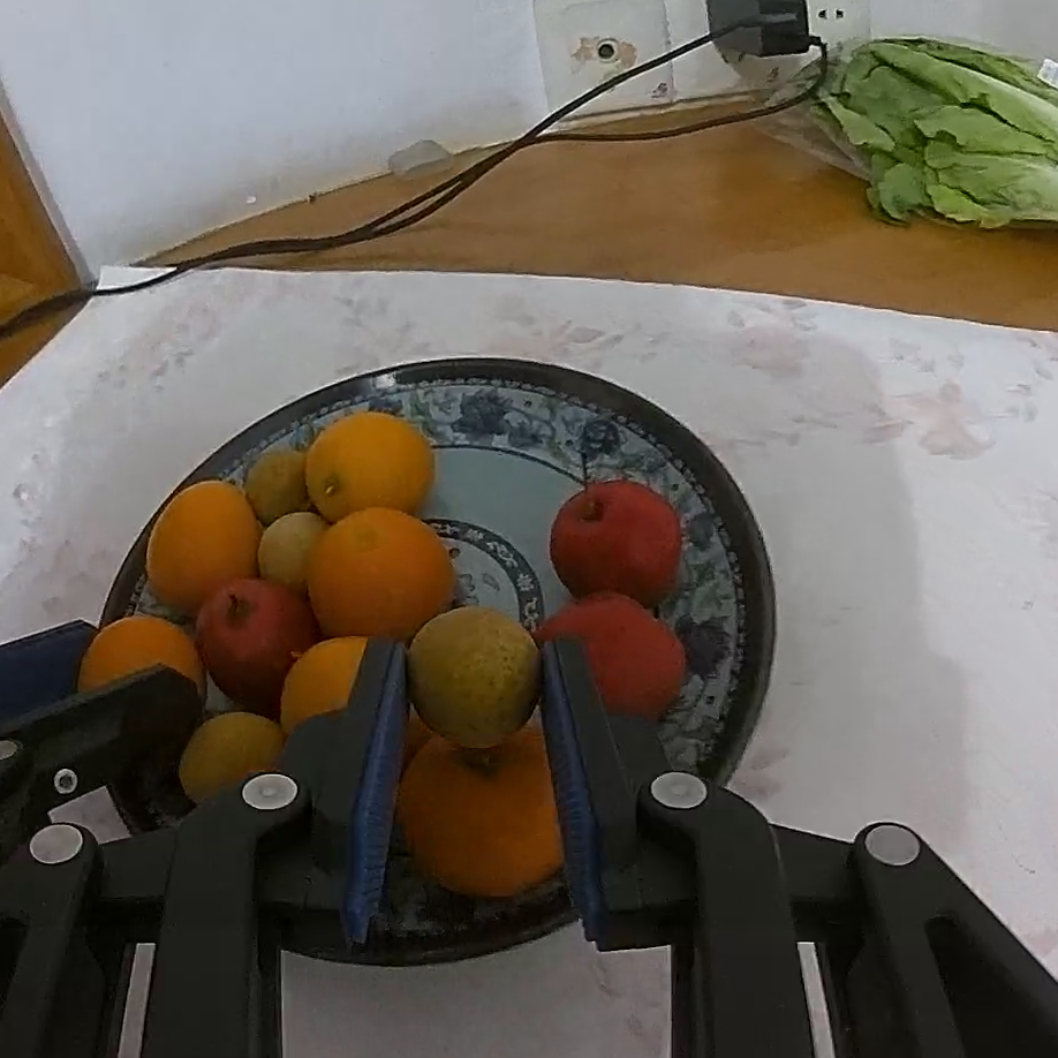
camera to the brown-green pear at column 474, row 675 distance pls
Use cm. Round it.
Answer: 11cm
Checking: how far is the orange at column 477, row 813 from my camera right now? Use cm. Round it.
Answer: 11cm
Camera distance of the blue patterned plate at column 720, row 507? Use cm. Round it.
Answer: 17cm
